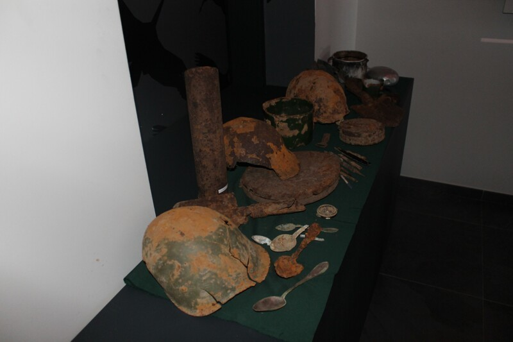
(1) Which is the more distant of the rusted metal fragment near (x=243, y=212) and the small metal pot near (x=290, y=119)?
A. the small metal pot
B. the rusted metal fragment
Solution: A
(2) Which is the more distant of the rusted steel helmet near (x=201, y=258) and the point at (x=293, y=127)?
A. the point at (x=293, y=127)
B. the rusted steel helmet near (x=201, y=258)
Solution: A
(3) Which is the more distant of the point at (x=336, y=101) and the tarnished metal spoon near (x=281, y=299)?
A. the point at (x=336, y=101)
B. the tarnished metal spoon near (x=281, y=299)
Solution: A
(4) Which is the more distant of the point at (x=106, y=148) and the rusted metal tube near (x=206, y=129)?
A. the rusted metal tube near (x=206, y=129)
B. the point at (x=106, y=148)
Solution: A
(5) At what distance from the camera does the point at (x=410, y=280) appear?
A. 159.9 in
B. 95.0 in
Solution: B
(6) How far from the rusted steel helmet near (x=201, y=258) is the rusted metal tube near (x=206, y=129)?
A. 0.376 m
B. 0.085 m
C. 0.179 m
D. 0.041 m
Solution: A
